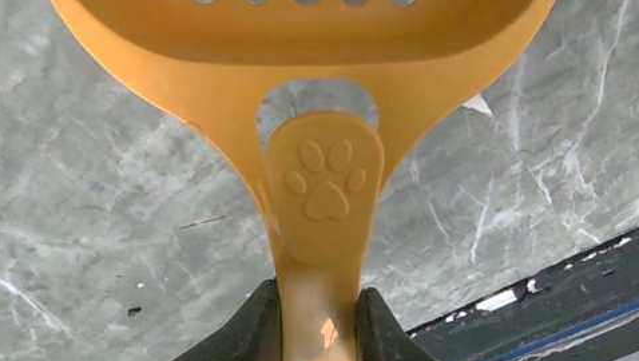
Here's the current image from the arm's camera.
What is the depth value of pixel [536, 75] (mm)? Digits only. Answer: 180
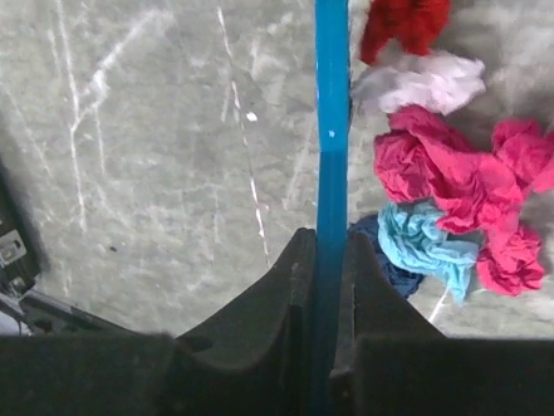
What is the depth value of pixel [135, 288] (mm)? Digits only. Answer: 501
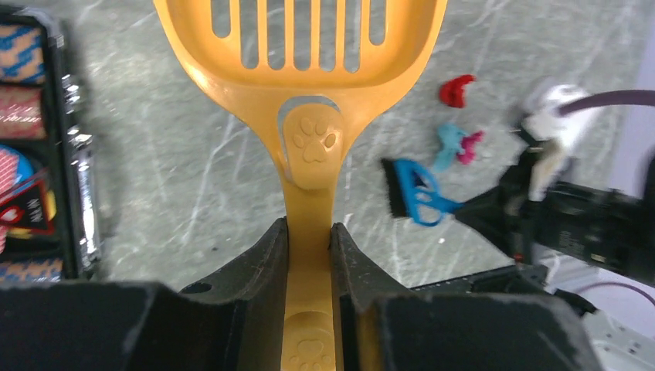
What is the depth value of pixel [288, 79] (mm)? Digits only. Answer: 129
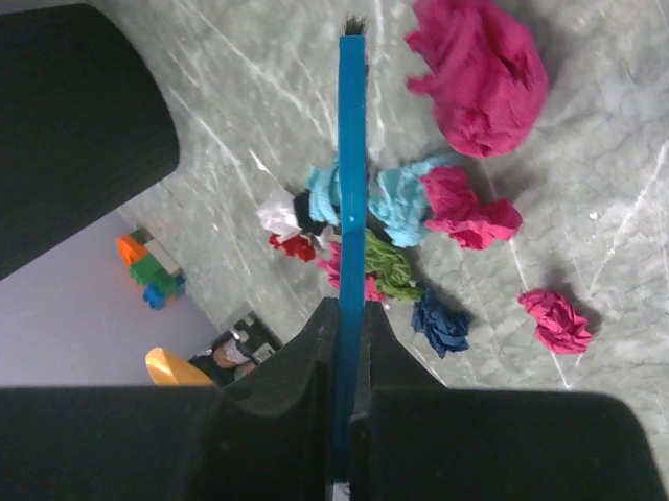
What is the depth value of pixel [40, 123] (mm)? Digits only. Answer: 380
